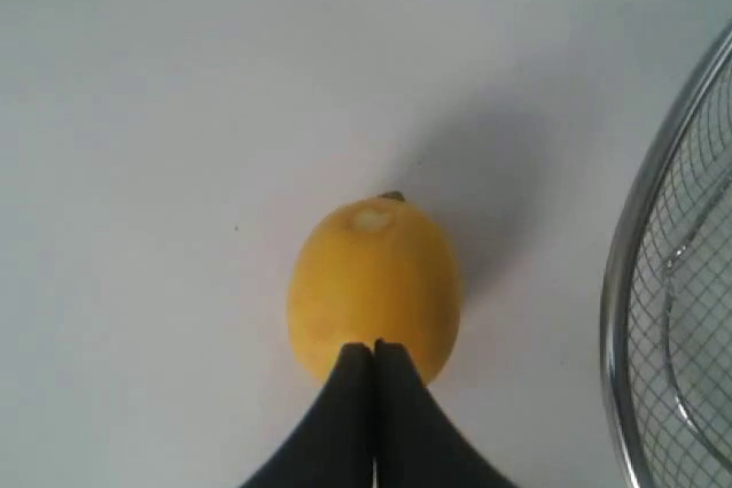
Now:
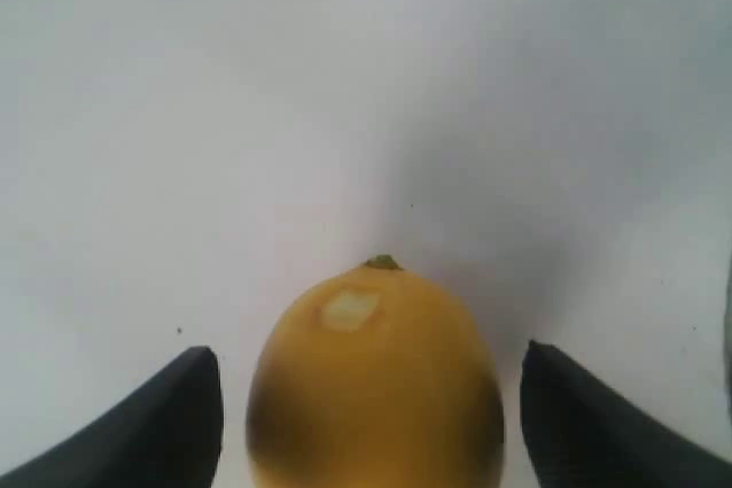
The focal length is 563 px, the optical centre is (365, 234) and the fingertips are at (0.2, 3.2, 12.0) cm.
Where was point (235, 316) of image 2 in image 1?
[269, 222]
